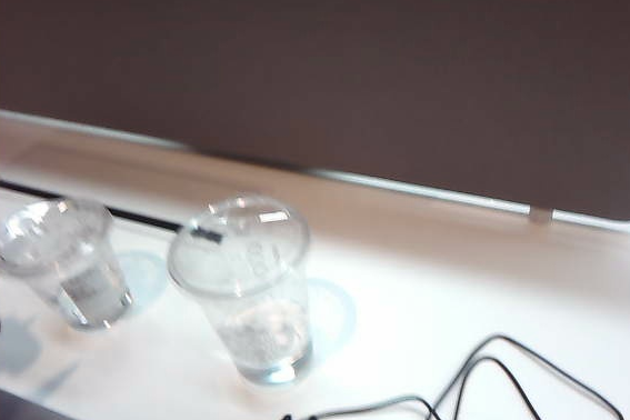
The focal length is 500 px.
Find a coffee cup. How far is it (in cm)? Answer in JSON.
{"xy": [66, 261], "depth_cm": 41.0}
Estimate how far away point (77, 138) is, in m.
0.75
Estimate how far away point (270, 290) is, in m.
0.32
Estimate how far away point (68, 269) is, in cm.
41.5
